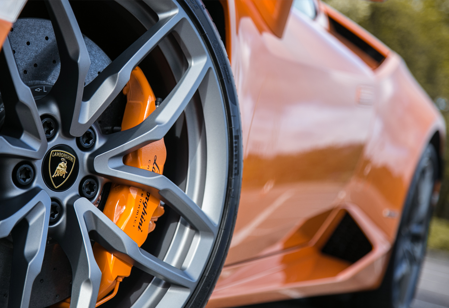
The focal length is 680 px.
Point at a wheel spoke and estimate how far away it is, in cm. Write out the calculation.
Pixel: (119, 74)
Endpoints: (70, 132), (175, 11)
Span in pixels = sqrt((175 - 70)^2 + (132 - 11)^2) = 160 px
Actual span ≈ 24.8 cm
Distance = focal length * actual span / span in pixels = 680 * 24.8 / 160 = 105.4 cm
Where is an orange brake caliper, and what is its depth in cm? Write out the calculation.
Pixel: (131, 198)
Endpoints: (114, 295), (141, 70)
Span in pixels = sqrt((141 - 114)^2 + (295 - 70)^2) = 227 px
Actual span ≈ 37.4 cm
Distance = focal length * actual span / span in pixels = 680 * 37.4 / 227 = 112.0 cm
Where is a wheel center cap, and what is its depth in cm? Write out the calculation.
Pixel: (60, 168)
Endpoints: (57, 191), (63, 145)
Span in pixels = sqrt((63 - 57)^2 + (191 - 145)^2) = 46 px
Actual span ≈ 6.9 cm
Distance = focal length * actual span / span in pixels = 680 * 6.9 / 46 = 102.0 cm
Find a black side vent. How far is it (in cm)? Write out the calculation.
Pixel: (355, 43)
Endpoints: (329, 22), (381, 62)
Span in pixels = sqrt((381 - 329)^2 + (62 - 22)^2) = 66 px
Actual span ≈ 19.0 cm
Distance = focal length * actual span / span in pixels = 680 * 19.0 / 66 = 195.8 cm
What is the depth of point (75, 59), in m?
1.006
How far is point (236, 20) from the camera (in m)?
1.272
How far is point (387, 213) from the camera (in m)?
1.878
